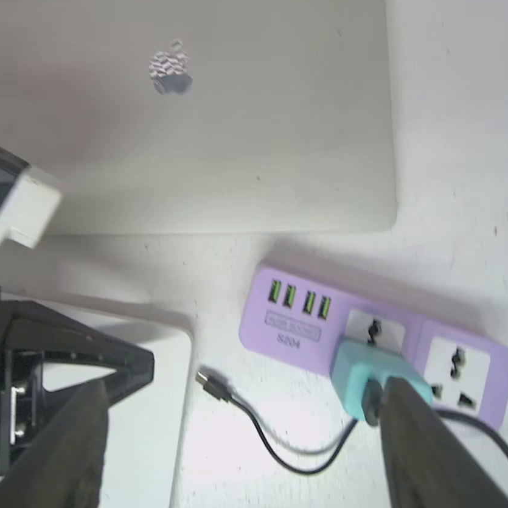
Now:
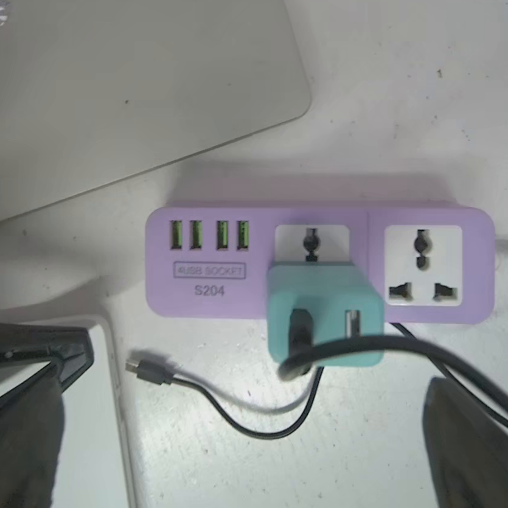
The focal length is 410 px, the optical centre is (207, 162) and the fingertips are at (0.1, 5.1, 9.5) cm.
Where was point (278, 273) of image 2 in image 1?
[347, 346]
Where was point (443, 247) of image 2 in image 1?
[473, 367]
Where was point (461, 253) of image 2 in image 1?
[486, 376]
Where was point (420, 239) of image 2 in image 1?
[456, 355]
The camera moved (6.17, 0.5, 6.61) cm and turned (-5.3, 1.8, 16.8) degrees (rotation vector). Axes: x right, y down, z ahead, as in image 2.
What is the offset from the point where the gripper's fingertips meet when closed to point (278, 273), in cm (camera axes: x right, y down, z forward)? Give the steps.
In image 1: (347, 346)
Lens distortion: small
With the camera's turn undone = (347, 346) rotated by (5.3, -1.8, -16.8) degrees = (368, 257)
Parallax in x = 368 - 278 = 90 px
Pixels from centre = 368 - 207 = 161 px
Depth = (focal length * move right - pixels from centre * move ahead) / parallax = (410 * 6.17 - 161 * 6.61) / 90 = (2529.7 - 1064.21) / 90 = 1465.49 / 90 = 16.3 cm
Right of the camera ~ 2.8 cm
Down from the camera ~ 4.1 cm
Offset = (right, down, depth) - fingertips = (2.8, 4.1, 16.3) - (0.1, 5.1, 9.5) = (2.7, -1.0, 6.8) cm
Would the fingertips close on that exact spot? no
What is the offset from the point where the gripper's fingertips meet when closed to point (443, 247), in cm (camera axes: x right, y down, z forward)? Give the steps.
In image 1: (473, 367)
Lens distortion: small, but non-square pixels can throw off triangulation
Estimated depth ~ 17.9 cm
Right of the camera ~ 10.3 cm
Down from the camera ~ 3.5 cm
Offset = (right, down, depth) - fingertips = (10.3, 3.5, 17.9) - (0.1, 5.1, 9.5) = (10.2, -1.6, 8.4) cm
Would the fingertips close on that exact spot? no
